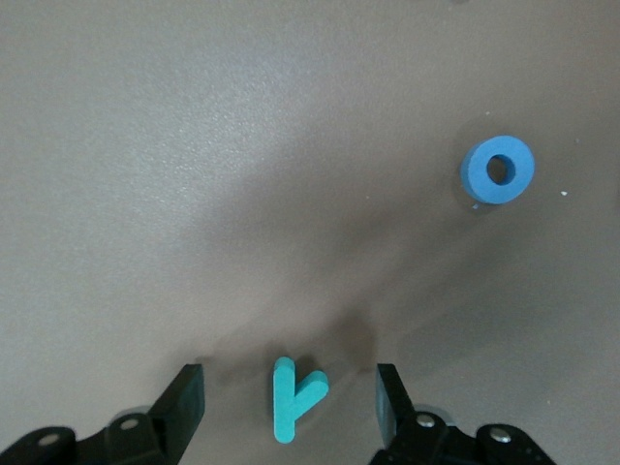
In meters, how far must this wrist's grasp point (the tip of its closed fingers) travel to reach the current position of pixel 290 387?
0.01

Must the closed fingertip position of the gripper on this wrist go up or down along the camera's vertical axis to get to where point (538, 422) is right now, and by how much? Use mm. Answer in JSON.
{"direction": "down", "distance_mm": 19}

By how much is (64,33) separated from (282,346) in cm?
14.3

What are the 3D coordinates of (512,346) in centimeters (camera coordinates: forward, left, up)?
(15.6, -8.4, -4.6)

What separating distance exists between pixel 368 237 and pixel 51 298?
129 millimetres

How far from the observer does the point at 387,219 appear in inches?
5.78

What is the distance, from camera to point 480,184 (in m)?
0.14

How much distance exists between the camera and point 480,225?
0.15 m

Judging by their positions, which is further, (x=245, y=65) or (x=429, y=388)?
(x=429, y=388)

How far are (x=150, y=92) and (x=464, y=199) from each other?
126mm

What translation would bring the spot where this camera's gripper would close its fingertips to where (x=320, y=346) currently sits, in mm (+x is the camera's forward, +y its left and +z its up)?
(-10, -13, 17)

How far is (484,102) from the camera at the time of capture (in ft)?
0.46

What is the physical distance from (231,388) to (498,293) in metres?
0.12

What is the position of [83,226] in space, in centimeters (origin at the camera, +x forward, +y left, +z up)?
(14.6, 9.0, 0.4)

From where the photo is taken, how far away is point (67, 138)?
0.460 feet

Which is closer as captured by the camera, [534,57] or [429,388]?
[534,57]

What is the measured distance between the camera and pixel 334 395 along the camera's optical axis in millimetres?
158

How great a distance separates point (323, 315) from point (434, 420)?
2.28 inches

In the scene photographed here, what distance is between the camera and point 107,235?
146mm

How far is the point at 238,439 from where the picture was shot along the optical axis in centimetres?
16.1

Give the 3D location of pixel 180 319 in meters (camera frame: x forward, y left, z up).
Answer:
(0.152, 0.054, -0.033)

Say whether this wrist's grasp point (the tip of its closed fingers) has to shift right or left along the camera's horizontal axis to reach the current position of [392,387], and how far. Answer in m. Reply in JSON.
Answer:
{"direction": "right", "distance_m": 0.039}

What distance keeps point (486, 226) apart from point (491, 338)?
0.156 ft

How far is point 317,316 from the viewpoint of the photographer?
0.15 meters
